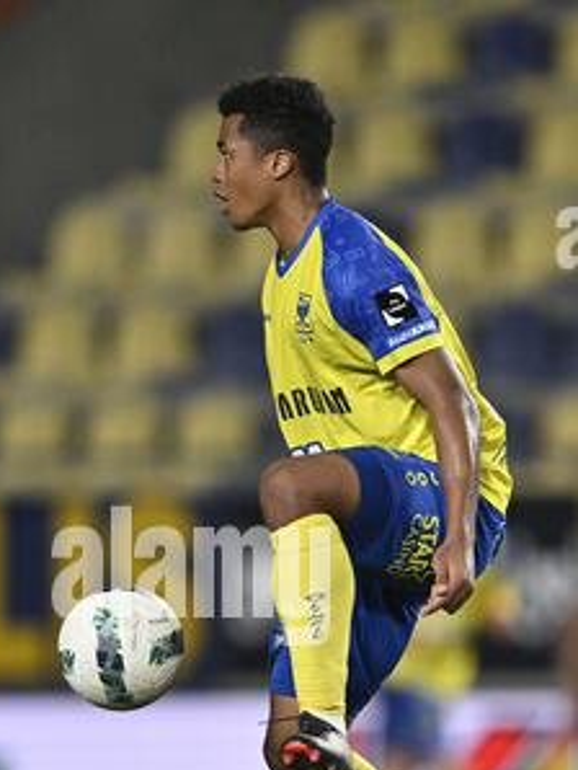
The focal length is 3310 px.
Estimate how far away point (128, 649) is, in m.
7.332
